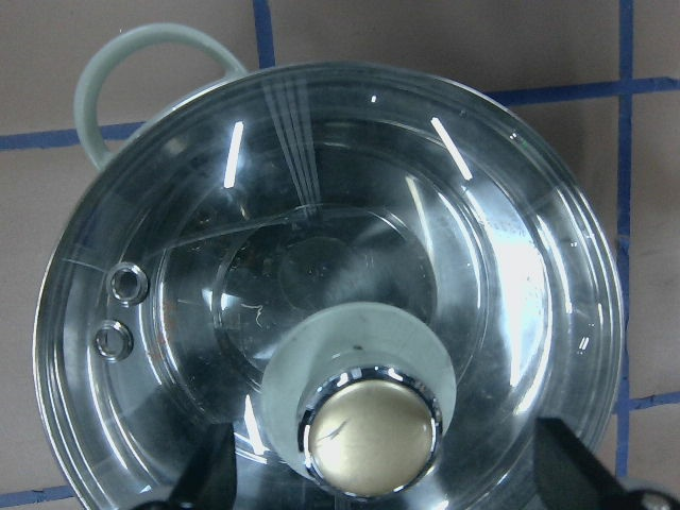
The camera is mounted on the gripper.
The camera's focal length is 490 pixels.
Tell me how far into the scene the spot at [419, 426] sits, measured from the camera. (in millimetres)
144 millimetres from the camera.
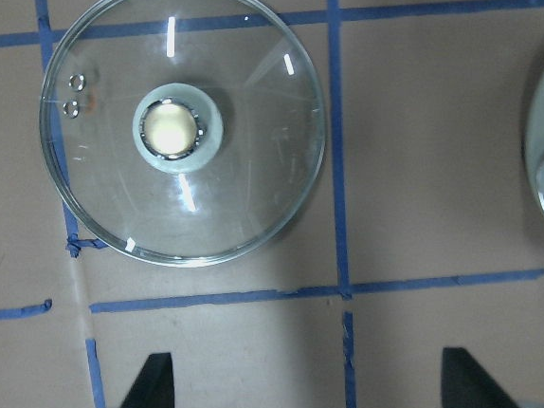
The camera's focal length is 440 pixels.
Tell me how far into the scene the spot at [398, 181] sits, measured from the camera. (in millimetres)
383 millimetres from the camera.
